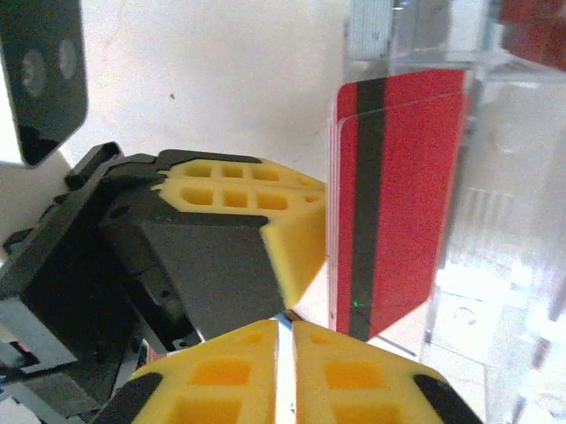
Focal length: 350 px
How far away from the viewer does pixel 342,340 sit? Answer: About 7.7 centimetres.
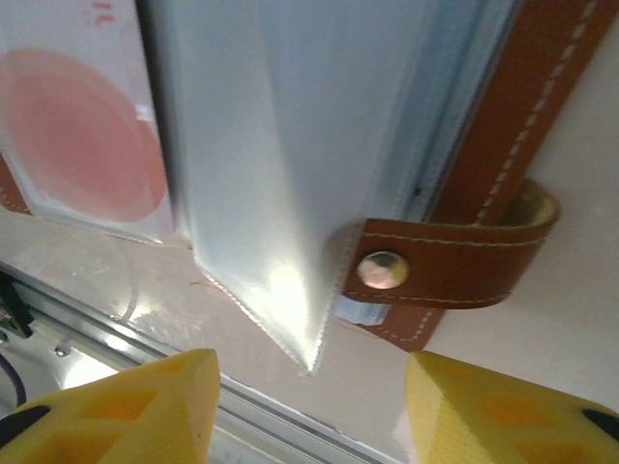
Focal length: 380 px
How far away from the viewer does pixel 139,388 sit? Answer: About 7.1 centimetres.
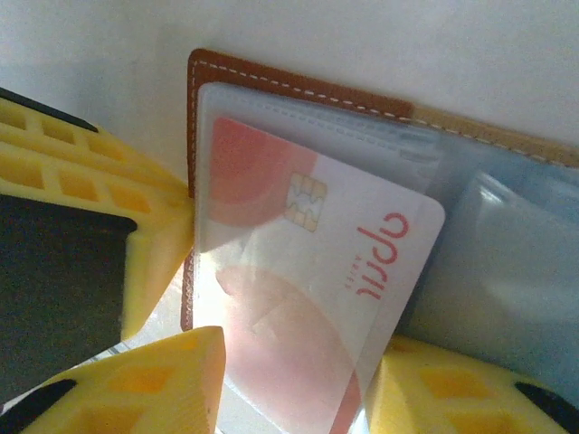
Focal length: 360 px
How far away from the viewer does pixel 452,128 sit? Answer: About 6.8 centimetres.
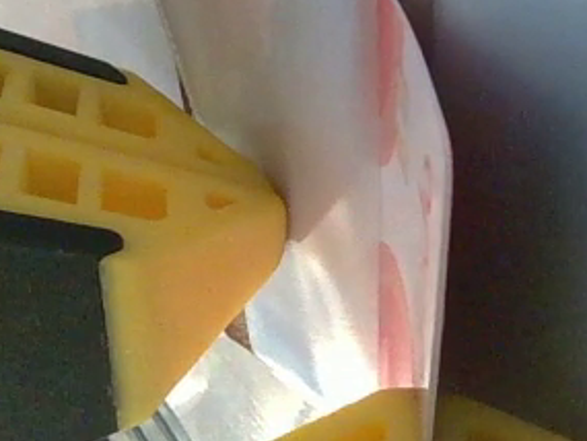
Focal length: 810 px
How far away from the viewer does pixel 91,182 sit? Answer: About 12.2 centimetres.
